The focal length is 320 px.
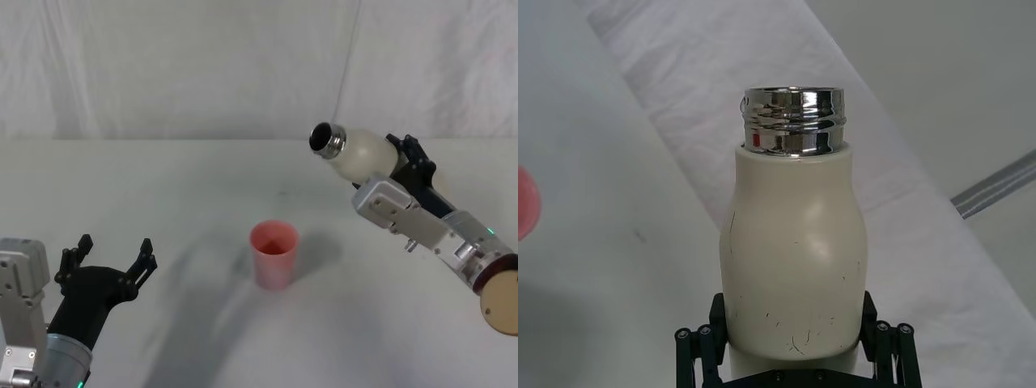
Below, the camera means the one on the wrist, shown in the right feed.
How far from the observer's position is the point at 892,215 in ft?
1.603

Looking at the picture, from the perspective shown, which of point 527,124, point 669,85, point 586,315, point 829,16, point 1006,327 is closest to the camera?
point 586,315

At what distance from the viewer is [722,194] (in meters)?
0.566

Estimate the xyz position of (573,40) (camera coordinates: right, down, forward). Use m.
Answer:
(-0.305, -0.235, 0.467)

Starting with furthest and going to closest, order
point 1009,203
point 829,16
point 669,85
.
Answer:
point 829,16
point 1009,203
point 669,85

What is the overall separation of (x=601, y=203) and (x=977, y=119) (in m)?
0.711

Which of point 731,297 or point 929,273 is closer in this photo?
point 731,297

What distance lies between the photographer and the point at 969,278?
0.469 meters

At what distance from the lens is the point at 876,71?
71.9 cm

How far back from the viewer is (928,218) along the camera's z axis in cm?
47.7

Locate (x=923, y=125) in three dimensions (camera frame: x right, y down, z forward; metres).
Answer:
(0.316, -0.161, 0.695)

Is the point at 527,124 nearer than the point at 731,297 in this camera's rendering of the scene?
No

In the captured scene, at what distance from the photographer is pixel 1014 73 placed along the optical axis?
647mm

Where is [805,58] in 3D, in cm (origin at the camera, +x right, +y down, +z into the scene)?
(4.0, -22.6, 51.0)

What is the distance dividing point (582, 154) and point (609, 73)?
0.730 feet

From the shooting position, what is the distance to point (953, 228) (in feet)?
1.543

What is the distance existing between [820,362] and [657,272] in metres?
0.243

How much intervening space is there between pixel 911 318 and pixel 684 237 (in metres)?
0.366

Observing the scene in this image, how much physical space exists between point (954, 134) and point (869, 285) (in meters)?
0.400

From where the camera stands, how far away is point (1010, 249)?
660mm

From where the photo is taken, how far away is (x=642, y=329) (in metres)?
0.279

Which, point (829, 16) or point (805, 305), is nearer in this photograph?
point (805, 305)

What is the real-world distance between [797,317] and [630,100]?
0.494 m
